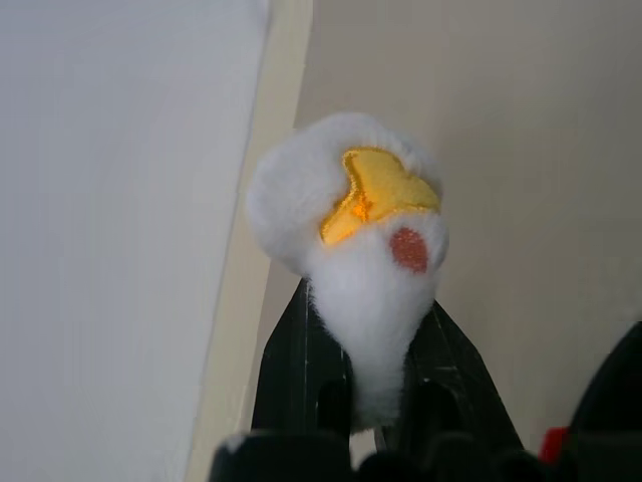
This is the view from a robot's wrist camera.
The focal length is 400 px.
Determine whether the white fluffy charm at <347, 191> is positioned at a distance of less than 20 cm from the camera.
Yes.
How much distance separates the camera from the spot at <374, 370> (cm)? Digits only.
6.2
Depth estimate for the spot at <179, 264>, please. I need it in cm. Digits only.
50.7
